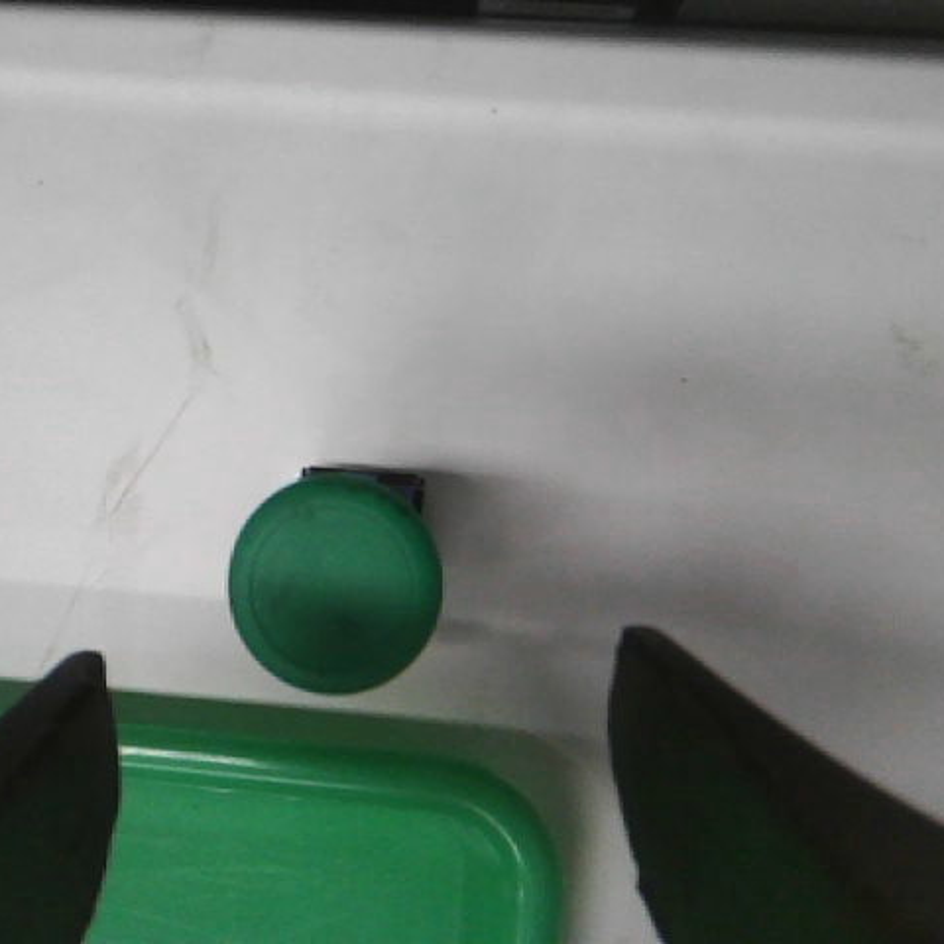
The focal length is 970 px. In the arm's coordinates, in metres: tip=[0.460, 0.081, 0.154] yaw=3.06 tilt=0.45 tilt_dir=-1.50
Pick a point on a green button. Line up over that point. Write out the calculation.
Green button: at (333, 581)
Going straight down, the gripper lands at: (397, 656)
Offset right in the image ≈ -0.011 m
Offset up in the image ≈ 0.014 m
Image right, in the arm's axes = (cos(yaw), sin(yaw)) = (cos(3.06), sin(3.06)) = (-0.997, 0.082)
Image up, in the arm's axes = (-sin(yaw), cos(yaw)) = (-0.082, -0.997)
Move = offset right × image right + offset up × image up = -0.011 × (-0.997, 0.082) + 0.014 × (-0.082, -0.997) = (0.010, -0.015) m
New position = tip + move = (0.460, 0.081) + (0.010, -0.015) = (0.470, 0.066) m
Length of the move = √(0.010² + (-0.015)²) = 0.018 m
Lined up to begin with (within 0.02 m)? 0.018 < 0.02, so yes
